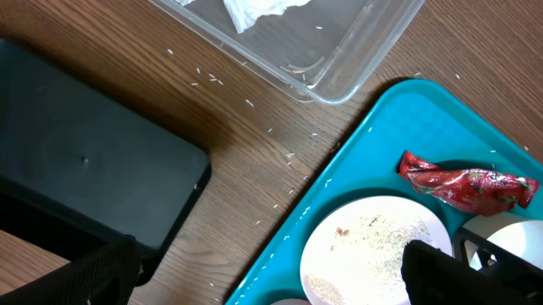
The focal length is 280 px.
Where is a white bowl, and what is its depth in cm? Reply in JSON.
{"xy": [382, 204], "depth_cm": 32.3}
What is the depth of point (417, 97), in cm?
30.5
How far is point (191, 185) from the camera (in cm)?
32.3
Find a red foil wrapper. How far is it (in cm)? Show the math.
Location: (484, 191)
Opposite edges: (461, 210), (470, 169)
Span in the image = √((470 − 461)² + (210 − 169)²) = 42 px
Physical span ≈ 4.9 cm
Distance = focal length × physical span ÷ span in the image = 280 × 4.9 ÷ 42 = 32.7 cm
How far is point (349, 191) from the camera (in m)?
0.331
